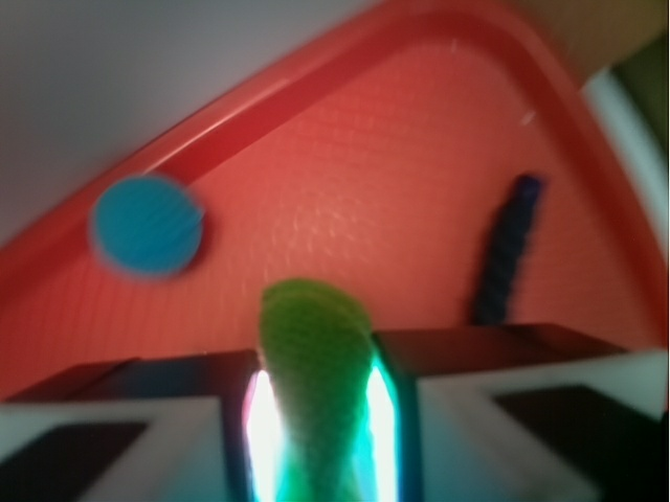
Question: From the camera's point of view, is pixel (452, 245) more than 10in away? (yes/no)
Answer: No.

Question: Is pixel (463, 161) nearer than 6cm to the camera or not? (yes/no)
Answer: No.

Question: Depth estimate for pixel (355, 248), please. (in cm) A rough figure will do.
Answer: About 15cm.

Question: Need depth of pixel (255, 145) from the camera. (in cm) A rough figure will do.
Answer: About 15cm.

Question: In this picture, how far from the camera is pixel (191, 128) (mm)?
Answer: About 136mm.

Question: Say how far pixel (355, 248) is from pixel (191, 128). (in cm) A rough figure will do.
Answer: About 8cm.

